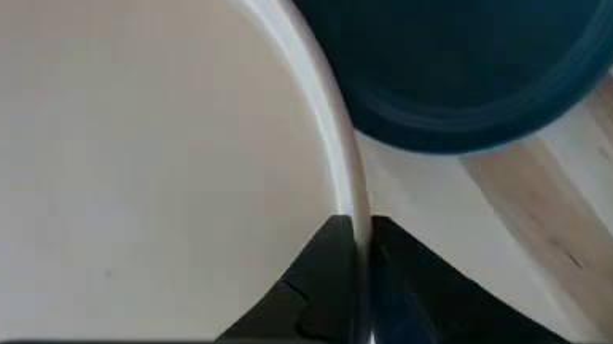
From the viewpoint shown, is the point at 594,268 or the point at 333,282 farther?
the point at 594,268

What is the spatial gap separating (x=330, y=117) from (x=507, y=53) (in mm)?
183

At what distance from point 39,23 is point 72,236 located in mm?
61

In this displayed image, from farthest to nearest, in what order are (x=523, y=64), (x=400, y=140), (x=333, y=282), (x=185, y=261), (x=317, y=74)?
(x=400, y=140)
(x=523, y=64)
(x=185, y=261)
(x=317, y=74)
(x=333, y=282)

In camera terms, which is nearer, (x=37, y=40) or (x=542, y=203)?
(x=37, y=40)

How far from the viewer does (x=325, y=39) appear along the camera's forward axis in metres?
0.311

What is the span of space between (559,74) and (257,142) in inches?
6.78

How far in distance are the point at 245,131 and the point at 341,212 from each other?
0.033 m

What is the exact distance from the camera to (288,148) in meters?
0.117

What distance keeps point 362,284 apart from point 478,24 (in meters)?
0.208

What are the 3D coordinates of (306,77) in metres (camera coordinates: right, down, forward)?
(0.000, -0.020, 0.106)

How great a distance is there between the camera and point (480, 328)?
6.2 centimetres

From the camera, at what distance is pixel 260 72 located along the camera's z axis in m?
0.118

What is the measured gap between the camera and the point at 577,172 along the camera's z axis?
25.2cm

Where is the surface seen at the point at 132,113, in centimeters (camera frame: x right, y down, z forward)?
(-4.6, -1.6, 13.8)

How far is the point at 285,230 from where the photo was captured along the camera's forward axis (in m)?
0.120

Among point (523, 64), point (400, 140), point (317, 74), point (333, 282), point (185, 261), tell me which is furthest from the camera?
point (400, 140)

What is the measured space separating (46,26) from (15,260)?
0.233 ft

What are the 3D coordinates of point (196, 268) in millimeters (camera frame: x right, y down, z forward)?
(-28, 25, 135)

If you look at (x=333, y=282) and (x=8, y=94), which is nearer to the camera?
(x=333, y=282)

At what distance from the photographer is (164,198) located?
137 mm

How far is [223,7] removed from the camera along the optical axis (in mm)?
119

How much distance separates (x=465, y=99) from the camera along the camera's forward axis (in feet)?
0.880
